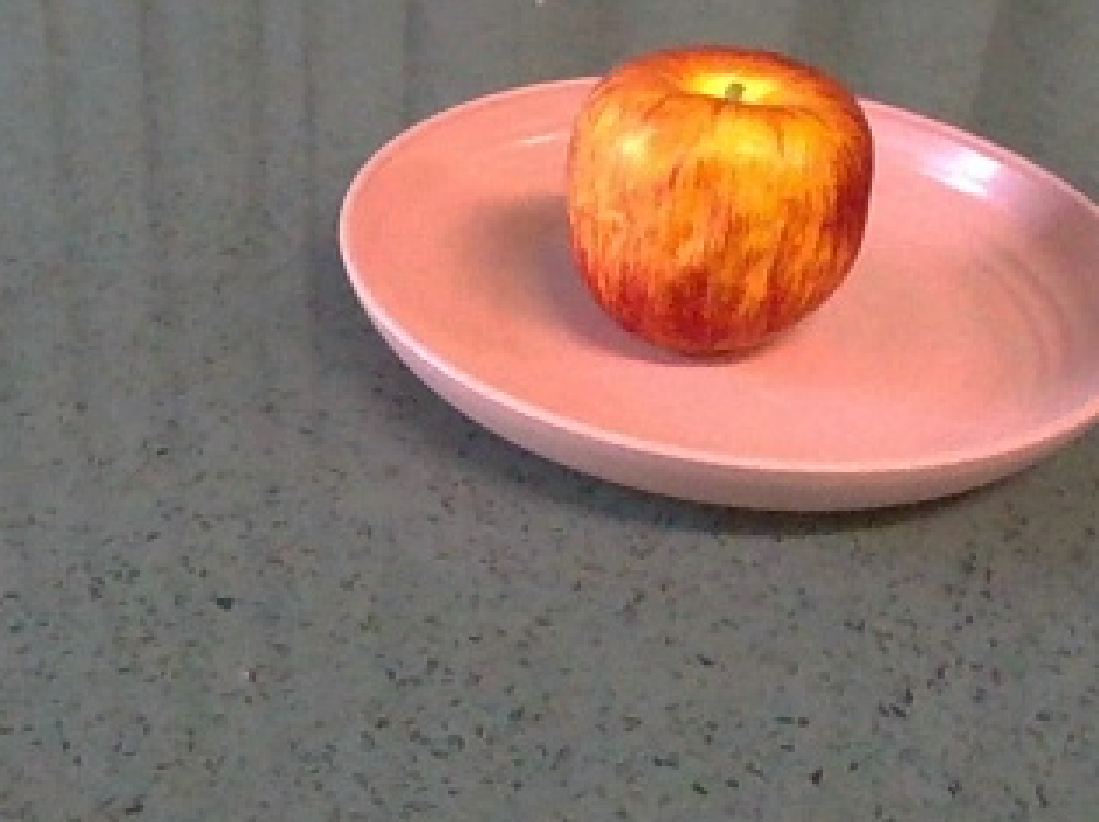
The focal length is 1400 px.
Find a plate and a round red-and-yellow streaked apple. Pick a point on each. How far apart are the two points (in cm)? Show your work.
Plate: at (995, 316), depth ~ 34.4 cm
Round red-and-yellow streaked apple: at (722, 159), depth ~ 29.4 cm
Difference in the image plane ~ 8.7 cm
Depth difference = 34.4 - 29.4 = 5.0 cm
Distance = sqrt(difference in the image plane**2 + depth difference**2) = sqrt(8.7**2 + 5.0**2) = 10.0 cm
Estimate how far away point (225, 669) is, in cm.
24.8
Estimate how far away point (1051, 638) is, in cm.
25.5
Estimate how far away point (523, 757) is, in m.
0.231
